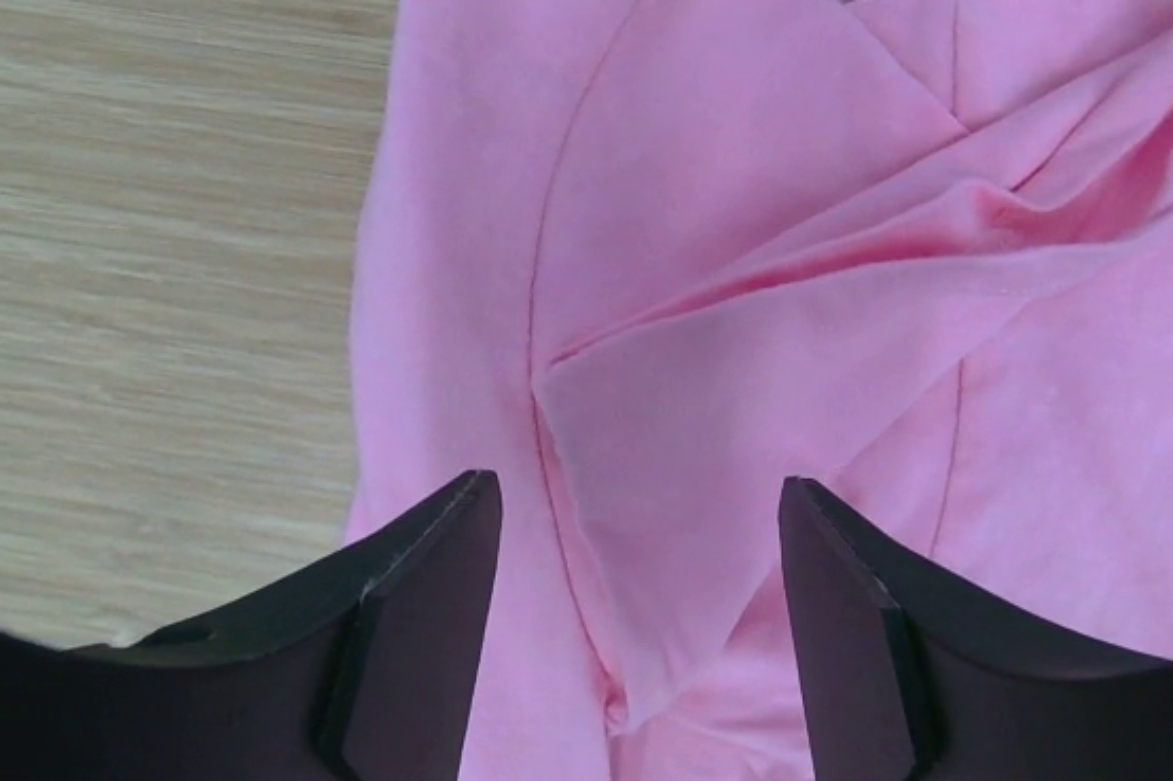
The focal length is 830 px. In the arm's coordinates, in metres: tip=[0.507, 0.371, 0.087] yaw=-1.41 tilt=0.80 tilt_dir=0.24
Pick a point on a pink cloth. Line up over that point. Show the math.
Pink cloth: at (911, 197)
Where the gripper would land: (651, 462)
Error right in the picture ≈ 0.056 m
Error up in the picture ≈ 0.060 m
Picture right, in the arm's axes = (cos(yaw), sin(yaw)) = (cos(-1.41), sin(-1.41)) = (0.160, -0.987)
Picture up, in the arm's axes = (-sin(yaw), cos(yaw)) = (0.987, 0.160)
Move = error right * picture right + error up * picture up = 0.056 * (0.160, -0.987) + 0.060 * (0.987, 0.160) = (0.068, -0.046) m
Target = tip + move = (0.507, 0.371) + (0.068, -0.046) = (0.575, 0.325) m
Distance to move = sqrt(0.068^2 + (-0.046)^2) = 0.082 m
Lined up already (within 0.02 m)? 0.082 >= 0.02, so no
